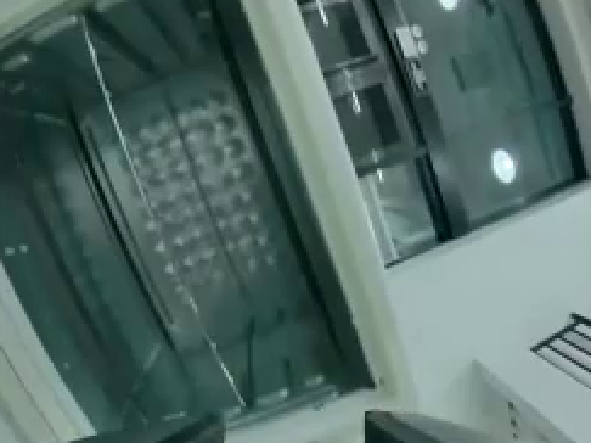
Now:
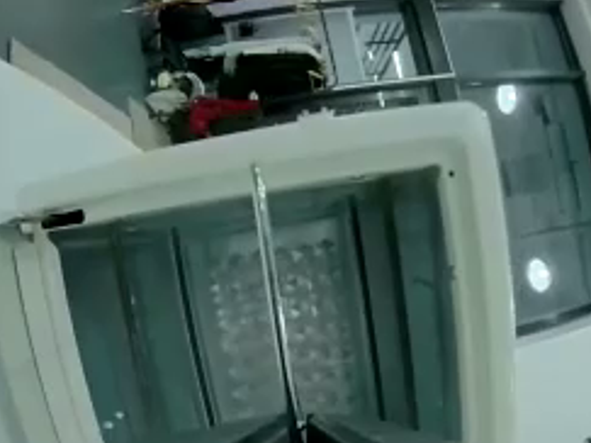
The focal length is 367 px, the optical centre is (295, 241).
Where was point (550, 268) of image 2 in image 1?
[514, 157]
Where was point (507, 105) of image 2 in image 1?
[449, 1]
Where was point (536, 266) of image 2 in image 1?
[500, 157]
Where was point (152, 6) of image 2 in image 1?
out of view
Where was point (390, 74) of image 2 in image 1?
out of view
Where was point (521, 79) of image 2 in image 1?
out of view
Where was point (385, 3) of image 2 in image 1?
out of view
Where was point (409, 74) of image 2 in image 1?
out of view
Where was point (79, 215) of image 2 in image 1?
out of view
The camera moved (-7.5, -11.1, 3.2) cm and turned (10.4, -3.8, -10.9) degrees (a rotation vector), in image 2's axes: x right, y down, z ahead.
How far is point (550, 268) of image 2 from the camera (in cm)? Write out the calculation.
Same point in image 1: (514, 157)
Lens distortion: too large to triangulate
Estimated depth ~ 321.8 cm
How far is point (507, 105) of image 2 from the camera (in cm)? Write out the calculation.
Same point in image 1: (449, 1)
Lens distortion: too large to triangulate
Estimated depth ~ 318.2 cm
